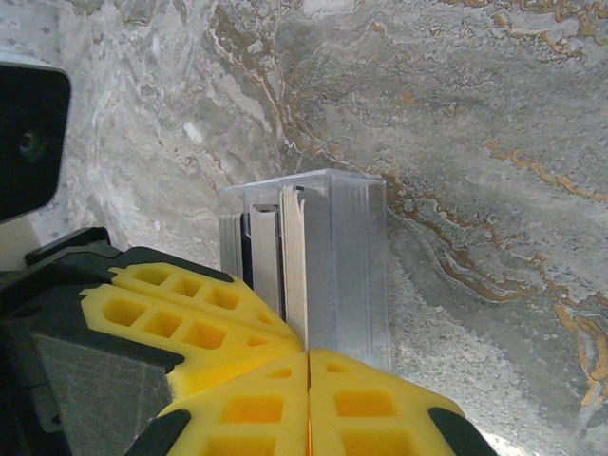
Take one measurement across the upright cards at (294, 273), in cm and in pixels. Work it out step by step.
Real size ≈ 4.6 cm
Edges: (291, 186), (296, 331)
Size in pixels = √((296 − 291)² + (331 − 186)²) = 145 px
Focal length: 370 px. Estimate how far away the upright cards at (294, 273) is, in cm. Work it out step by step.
Depth = focal length × real size ÷ size in pixels = 370 × 4.6 ÷ 145 = 11.7 cm
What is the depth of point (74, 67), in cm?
54.5
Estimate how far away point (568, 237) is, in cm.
12.9
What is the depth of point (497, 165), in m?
0.144
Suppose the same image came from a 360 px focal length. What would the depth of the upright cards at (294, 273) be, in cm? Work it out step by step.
Depth = focal length × real size ÷ size in pixels = 360 × 4.6 ÷ 145 = 11.4 cm
